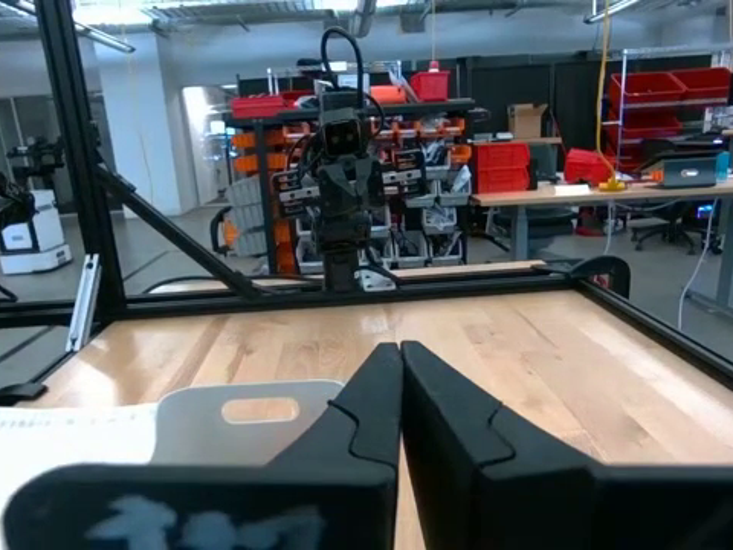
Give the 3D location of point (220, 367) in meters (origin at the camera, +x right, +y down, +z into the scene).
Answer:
(-0.169, 0.107, 0.562)

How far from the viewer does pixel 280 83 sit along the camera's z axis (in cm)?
354.2

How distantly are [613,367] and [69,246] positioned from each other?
422.8cm

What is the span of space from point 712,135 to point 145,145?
15.731 ft

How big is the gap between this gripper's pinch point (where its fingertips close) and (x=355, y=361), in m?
0.457

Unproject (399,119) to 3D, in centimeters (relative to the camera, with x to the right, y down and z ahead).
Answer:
(13.7, -66.0, 210.9)

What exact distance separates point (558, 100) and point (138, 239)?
376.3 cm

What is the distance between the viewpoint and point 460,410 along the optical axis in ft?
0.234

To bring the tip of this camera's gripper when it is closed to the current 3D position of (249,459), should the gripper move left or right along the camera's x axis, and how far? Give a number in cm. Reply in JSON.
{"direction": "left", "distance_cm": 9.4}

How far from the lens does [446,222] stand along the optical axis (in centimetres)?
217.1

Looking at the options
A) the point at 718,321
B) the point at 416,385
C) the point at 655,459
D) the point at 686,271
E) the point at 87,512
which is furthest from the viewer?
the point at 686,271

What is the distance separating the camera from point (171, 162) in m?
4.815

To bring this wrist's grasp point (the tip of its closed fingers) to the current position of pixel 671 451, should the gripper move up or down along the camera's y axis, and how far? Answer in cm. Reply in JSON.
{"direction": "down", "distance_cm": 11.5}

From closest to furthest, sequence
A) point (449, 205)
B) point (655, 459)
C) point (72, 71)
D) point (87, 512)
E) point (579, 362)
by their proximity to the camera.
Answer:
point (87, 512) < point (655, 459) < point (579, 362) < point (72, 71) < point (449, 205)

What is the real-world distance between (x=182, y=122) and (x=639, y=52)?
411.5 centimetres

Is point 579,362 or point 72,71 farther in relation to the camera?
point 72,71

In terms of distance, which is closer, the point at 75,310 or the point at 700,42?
the point at 75,310

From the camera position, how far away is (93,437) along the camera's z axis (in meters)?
0.414

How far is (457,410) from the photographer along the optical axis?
0.234 feet

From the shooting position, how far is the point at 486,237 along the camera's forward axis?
3.677 m

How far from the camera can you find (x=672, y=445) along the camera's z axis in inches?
15.19

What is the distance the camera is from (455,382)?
0.268ft

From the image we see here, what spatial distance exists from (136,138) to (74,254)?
4.766ft

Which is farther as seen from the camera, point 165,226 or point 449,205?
point 449,205

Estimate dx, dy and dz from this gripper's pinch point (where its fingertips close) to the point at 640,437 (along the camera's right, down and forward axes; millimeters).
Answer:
(212, 111, 289)

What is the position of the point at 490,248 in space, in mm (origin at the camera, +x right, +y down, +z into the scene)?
(899, -193, 3621)

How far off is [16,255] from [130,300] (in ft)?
11.453
